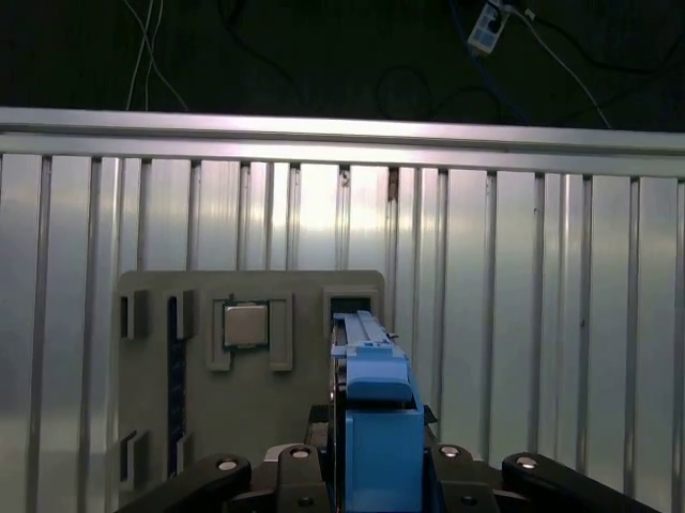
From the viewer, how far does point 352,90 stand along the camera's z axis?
1173mm

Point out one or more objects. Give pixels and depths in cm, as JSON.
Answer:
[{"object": "fixture", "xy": [150, 375], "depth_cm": 32.9}, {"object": "small silver processor chip", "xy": [245, 324], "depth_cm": 32.2}]

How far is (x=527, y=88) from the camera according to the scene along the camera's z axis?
1.189m

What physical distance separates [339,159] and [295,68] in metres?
0.950

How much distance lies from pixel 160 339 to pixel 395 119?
1008mm

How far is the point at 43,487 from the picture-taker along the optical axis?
1.095 feet

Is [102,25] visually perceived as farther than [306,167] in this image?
Yes

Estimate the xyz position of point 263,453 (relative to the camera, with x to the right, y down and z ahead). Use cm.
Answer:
(-5.9, 15.0, 32.9)

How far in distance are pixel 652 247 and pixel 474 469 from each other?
33.7 centimetres

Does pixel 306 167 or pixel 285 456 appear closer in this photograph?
pixel 285 456

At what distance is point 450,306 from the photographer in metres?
0.343

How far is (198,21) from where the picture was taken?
1.176 m

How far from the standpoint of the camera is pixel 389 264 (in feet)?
1.131

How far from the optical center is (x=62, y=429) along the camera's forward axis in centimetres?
33.5

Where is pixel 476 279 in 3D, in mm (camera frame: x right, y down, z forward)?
(111, 15, 345)

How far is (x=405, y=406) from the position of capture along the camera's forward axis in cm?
12.0

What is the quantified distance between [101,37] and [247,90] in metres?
0.444
